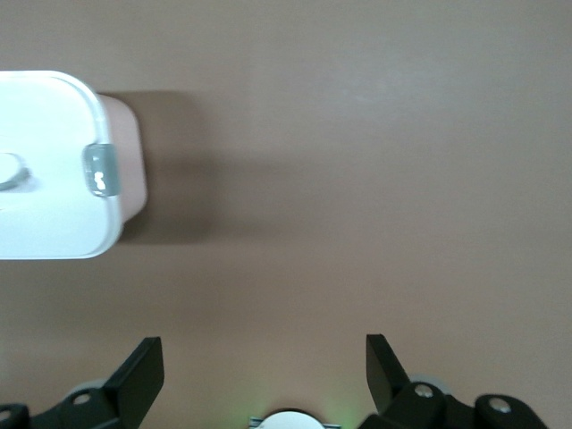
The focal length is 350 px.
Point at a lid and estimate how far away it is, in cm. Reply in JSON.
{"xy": [60, 214], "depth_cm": 44.8}
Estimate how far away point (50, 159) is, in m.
0.43
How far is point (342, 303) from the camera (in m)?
0.62
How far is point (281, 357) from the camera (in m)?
0.66
